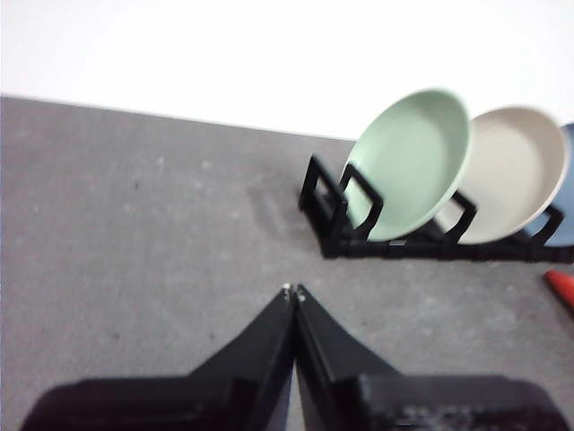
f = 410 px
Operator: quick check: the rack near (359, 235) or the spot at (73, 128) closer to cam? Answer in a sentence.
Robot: Weighing the rack near (359, 235) against the spot at (73, 128) for camera distance, the nearer is the rack near (359, 235).
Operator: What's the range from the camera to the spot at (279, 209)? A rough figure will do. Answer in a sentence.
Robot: The scene depth at the spot at (279, 209) is 558 mm.
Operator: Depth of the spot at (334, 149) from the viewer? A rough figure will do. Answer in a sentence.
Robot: Measured from the camera, the spot at (334, 149) is 818 mm away.
